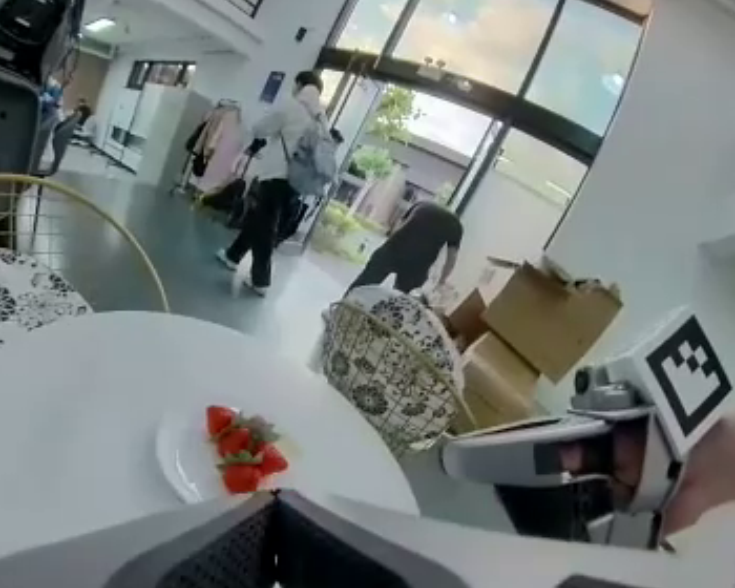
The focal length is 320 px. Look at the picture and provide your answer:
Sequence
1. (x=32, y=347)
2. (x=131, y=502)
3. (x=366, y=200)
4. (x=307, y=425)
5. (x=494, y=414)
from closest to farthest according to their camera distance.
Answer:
(x=131, y=502) → (x=32, y=347) → (x=307, y=425) → (x=494, y=414) → (x=366, y=200)

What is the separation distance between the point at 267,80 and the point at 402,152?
2.155 meters

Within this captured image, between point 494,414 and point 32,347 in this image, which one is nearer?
point 32,347

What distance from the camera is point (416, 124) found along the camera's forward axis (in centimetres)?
374.5

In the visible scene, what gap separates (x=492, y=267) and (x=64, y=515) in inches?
119.29

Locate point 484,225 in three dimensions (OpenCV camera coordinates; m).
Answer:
(1.233, -0.719, 3.462)

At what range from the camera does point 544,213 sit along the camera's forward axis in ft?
10.695

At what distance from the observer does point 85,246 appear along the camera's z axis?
1.752m

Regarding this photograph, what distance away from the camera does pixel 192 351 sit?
0.360 metres

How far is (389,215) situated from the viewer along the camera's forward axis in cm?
391.6

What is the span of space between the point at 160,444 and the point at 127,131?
578.5 cm

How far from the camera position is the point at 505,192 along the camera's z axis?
11.135ft

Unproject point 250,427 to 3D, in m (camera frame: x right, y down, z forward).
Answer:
(-0.101, 0.121, 0.257)

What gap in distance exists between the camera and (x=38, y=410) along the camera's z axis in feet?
0.523

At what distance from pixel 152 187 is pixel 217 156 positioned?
110.5 centimetres

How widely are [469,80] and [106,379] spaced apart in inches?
167.78

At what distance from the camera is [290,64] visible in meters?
3.919

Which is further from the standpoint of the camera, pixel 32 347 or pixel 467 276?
pixel 467 276

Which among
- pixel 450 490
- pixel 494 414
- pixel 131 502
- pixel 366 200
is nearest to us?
pixel 131 502

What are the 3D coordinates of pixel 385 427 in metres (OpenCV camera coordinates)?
(0.055, 0.325, 0.758)

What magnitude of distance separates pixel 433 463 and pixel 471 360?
2.508 feet

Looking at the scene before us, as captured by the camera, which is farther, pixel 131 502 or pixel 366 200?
pixel 366 200

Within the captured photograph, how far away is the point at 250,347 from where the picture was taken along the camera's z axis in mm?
451
